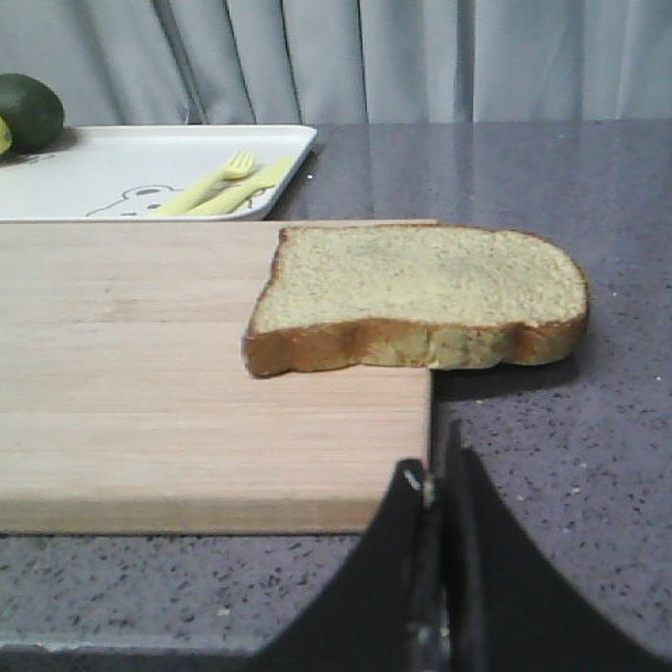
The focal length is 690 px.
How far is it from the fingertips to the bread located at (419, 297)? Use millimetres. Straight-line range from the fingertips to the bread located at (419, 297): 172 mm.
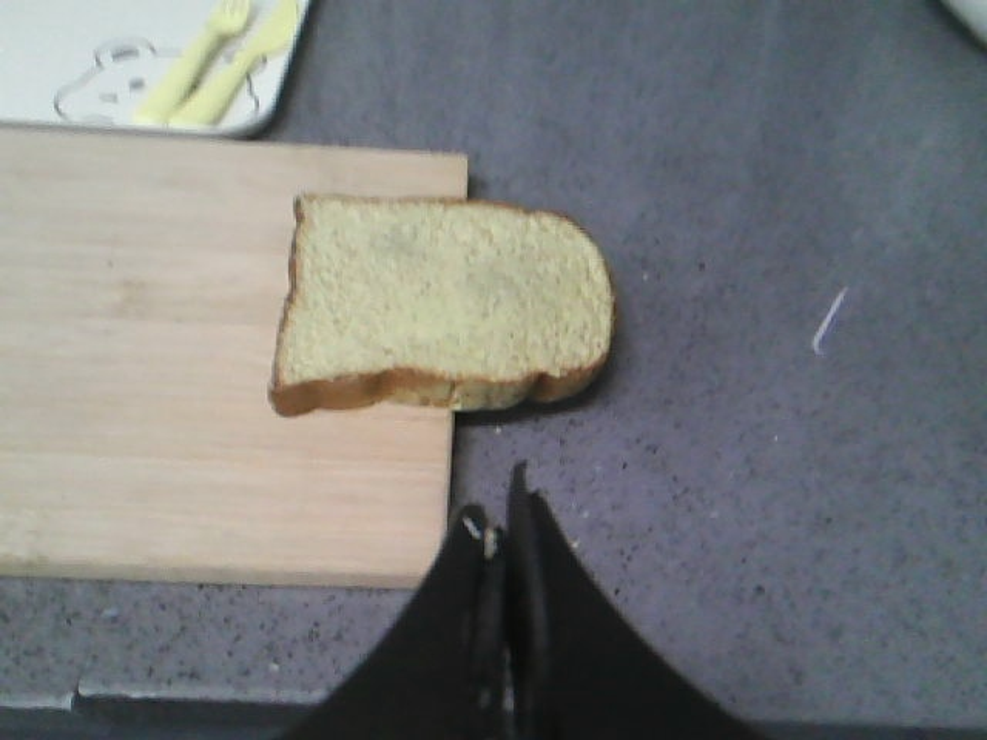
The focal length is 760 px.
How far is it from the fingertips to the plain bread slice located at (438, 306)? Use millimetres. Straight-line range from the fingertips to the plain bread slice located at (438, 306): 210 mm.
